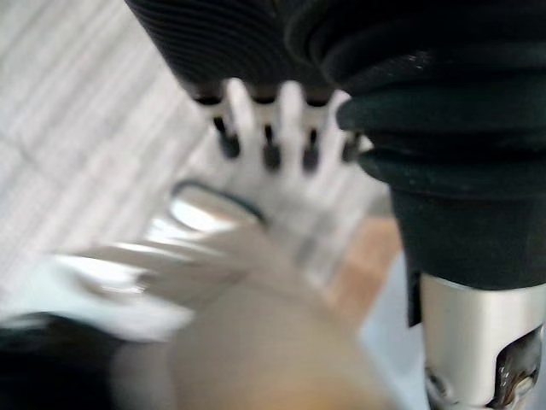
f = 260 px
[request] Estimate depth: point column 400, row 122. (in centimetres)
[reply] roughly 6.1 centimetres
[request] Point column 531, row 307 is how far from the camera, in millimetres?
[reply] roughly 88 millimetres
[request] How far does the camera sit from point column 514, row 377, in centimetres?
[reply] roughly 9.9 centimetres
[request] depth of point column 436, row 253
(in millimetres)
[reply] roughly 80 millimetres
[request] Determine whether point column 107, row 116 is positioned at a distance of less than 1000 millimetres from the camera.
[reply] yes
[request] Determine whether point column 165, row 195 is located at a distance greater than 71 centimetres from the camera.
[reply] no
